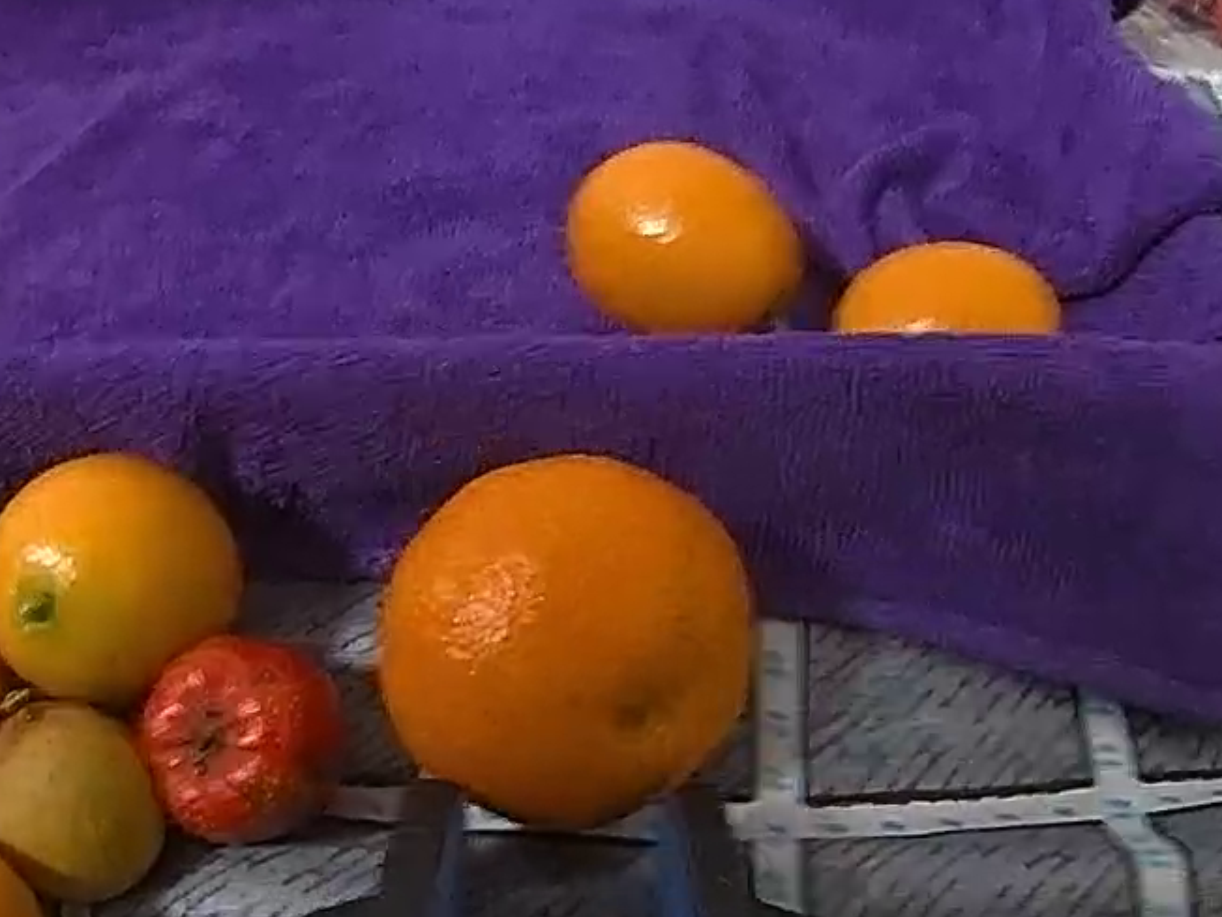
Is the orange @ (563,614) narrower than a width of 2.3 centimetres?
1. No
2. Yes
1
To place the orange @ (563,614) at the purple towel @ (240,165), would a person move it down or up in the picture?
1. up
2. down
1
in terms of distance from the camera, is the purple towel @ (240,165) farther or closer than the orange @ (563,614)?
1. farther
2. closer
1
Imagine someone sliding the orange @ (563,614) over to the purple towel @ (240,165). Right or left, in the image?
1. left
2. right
1
